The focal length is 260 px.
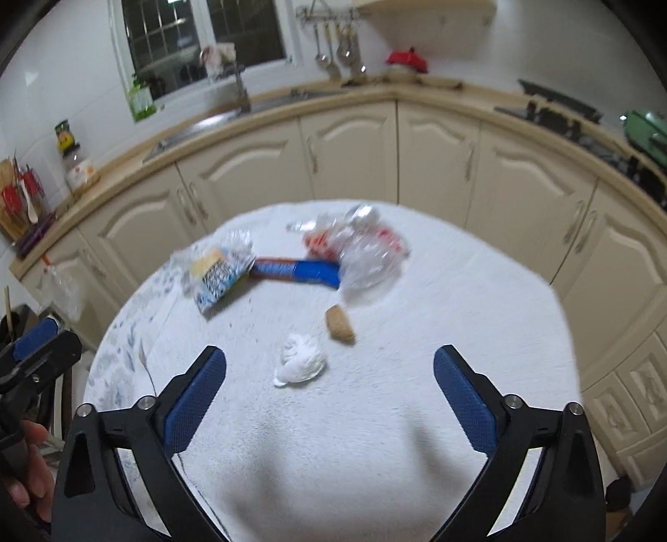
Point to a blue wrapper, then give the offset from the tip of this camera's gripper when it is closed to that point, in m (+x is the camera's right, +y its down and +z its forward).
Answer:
[298,271], offset (-0.031, -0.038, 0.138)

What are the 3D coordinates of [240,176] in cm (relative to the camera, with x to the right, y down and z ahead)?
(-28.1, -31.4, 76.2)

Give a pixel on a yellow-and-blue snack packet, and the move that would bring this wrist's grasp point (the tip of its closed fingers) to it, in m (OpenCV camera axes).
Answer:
(219, 273), offset (-0.115, -0.036, 0.126)

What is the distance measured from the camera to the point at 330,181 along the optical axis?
93.2 centimetres

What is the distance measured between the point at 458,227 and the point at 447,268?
76.1cm

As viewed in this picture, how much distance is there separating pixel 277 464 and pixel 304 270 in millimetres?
186

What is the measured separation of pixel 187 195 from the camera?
2.322 feet

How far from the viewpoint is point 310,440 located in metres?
0.161

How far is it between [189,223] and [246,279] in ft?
2.063

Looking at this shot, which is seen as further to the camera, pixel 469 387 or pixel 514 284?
pixel 514 284

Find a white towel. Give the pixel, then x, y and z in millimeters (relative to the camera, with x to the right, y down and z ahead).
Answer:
(375, 417), at (36, 107, 167)

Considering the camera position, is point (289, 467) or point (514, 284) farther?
point (514, 284)

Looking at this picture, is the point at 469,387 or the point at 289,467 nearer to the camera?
the point at 469,387

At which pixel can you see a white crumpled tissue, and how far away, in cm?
[300, 360], 18.3 cm

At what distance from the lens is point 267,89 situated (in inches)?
40.91

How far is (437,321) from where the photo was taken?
0.215 metres

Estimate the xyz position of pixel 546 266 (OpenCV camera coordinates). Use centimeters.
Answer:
(67.8, -2.1, 57.9)

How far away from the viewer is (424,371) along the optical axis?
7.29 inches

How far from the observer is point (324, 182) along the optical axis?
3.026 ft

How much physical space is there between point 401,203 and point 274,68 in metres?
0.965

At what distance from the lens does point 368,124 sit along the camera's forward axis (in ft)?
2.783
